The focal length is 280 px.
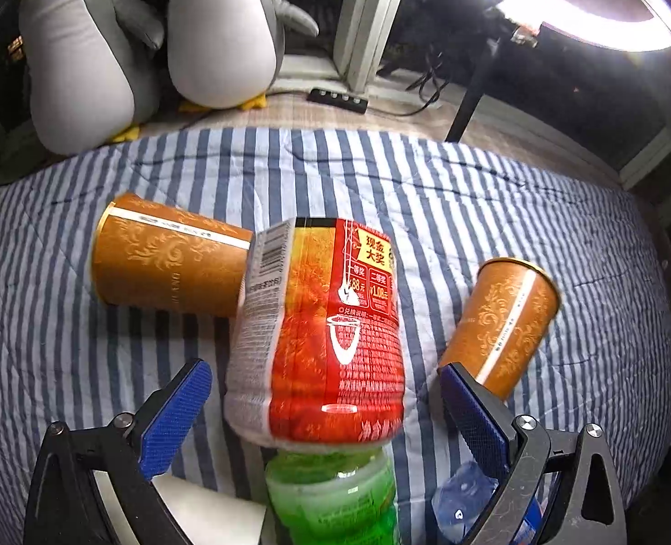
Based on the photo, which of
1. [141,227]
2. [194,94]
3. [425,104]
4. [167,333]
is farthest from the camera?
[425,104]

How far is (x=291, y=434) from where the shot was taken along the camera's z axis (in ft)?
0.274

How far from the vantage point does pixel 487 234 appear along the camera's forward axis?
0.755ft

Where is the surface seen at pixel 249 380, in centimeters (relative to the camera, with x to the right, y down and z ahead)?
(-3.1, 3.9, 9.4)

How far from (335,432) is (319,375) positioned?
0.021 metres

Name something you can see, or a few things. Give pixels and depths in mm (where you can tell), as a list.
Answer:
- power strip [338, 99]: 274 mm
- white cup [206, 519]
- red-labelled green bottle [325, 333]: 98 mm

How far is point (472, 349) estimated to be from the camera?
0.483 ft

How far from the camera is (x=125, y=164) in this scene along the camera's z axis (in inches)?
7.27

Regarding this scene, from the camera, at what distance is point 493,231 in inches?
9.17

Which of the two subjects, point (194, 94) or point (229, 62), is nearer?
point (229, 62)

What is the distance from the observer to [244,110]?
0.808 ft

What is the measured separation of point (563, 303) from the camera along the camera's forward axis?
225 mm

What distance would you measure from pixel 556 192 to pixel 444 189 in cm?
21.4

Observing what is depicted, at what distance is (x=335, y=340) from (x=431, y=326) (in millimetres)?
114

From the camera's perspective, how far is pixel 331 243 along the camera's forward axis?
0.371 ft

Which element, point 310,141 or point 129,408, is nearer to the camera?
point 129,408

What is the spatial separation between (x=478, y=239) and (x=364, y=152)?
0.419 ft

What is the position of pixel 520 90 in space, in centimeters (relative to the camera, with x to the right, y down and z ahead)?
(31.8, -31.1, 32.3)
